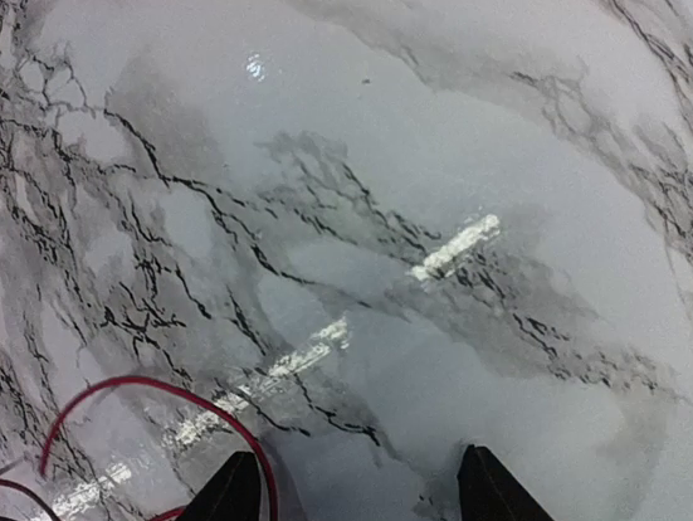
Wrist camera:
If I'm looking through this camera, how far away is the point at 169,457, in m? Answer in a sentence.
Along the camera's viewing axis, the point at 169,457 is 0.10 meters out.
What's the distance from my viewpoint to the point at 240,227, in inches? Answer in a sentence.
In this image, the depth of the point at 240,227 is roughly 4 inches.
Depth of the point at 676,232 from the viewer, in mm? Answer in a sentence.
The point at 676,232 sits 97 millimeters from the camera.
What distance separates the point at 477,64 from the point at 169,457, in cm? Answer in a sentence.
The distance separating the point at 477,64 and the point at 169,457 is roughly 13 centimeters.
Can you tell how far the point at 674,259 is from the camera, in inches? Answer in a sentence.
Along the camera's viewing axis, the point at 674,259 is 4 inches out.
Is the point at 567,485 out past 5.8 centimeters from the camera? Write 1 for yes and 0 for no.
1
